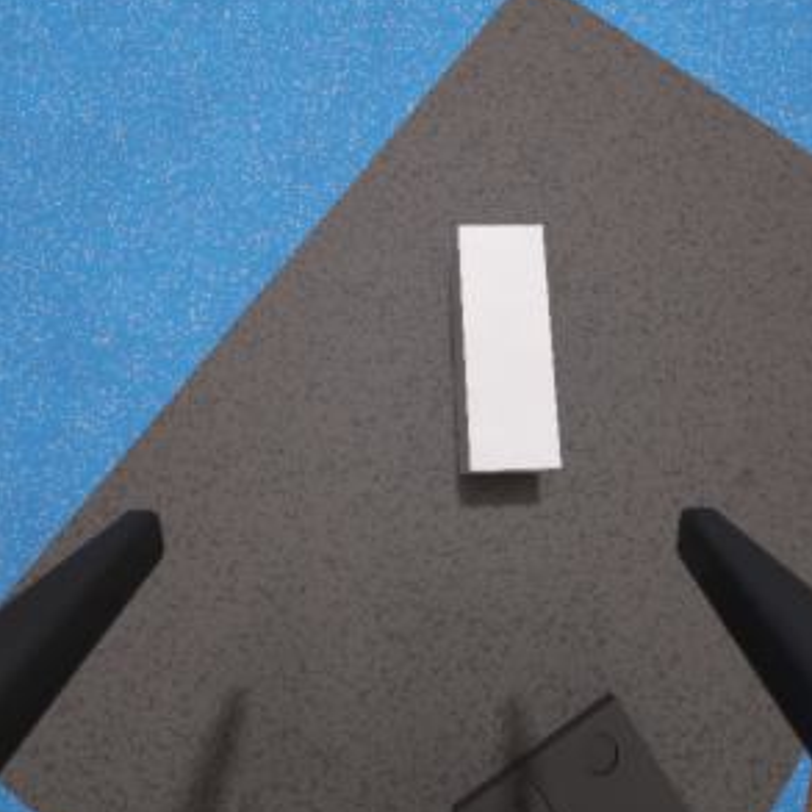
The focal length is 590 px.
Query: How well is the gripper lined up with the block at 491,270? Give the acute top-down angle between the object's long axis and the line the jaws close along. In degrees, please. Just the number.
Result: 88
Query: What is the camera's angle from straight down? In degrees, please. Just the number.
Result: 8
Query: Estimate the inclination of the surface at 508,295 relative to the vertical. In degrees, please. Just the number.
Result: 90
